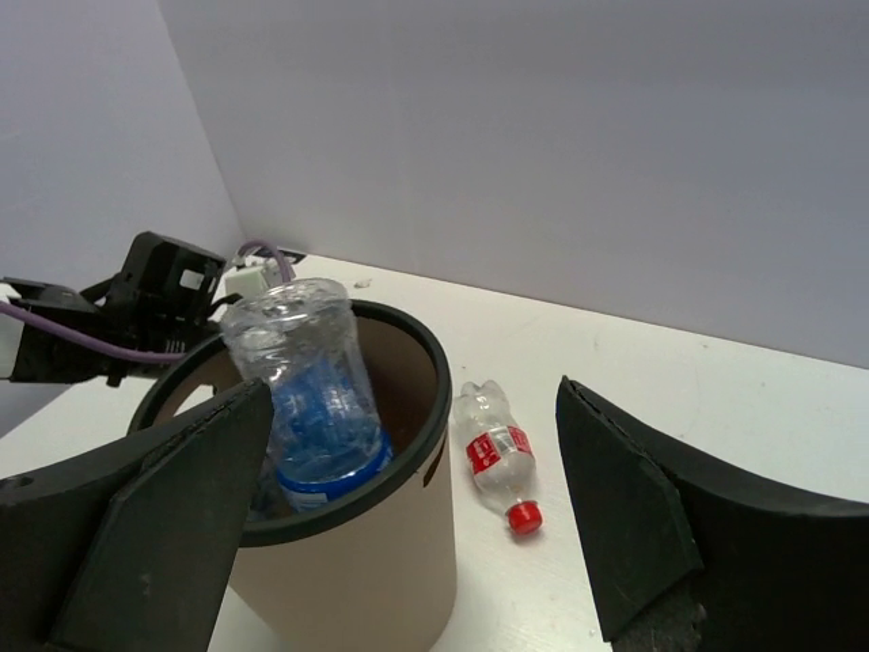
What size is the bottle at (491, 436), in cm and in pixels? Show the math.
Actual size ≈ 16.8 cm
Opposite edges: (471, 383), (529, 532)
Apparent size = √((529 − 471)² + (532 − 383)²) = 160 px
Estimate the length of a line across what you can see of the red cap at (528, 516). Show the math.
Actual size ≈ 3.0 cm
Opposite edges: (509, 525), (539, 512)
Apparent size = √((539 − 509)² + (525 − 512)²) = 33 px
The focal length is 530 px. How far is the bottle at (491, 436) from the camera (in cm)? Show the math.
Depth = focal length × actual size / apparent size = 530 × 16.8 / 160 = 55.6 cm
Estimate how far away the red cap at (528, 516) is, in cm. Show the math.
Depth = focal length × actual size / apparent size = 530 × 3.0 / 33 = 48.2 cm
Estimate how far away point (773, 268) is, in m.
0.60
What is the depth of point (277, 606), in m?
0.31
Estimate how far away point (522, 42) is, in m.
0.58
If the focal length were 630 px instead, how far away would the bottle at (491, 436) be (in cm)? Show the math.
Depth = focal length × actual size / apparent size = 630 × 16.8 / 160 = 66.2 cm
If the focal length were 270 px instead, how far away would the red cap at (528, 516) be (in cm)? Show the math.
Depth = focal length × actual size / apparent size = 270 × 3.0 / 33 = 24.5 cm
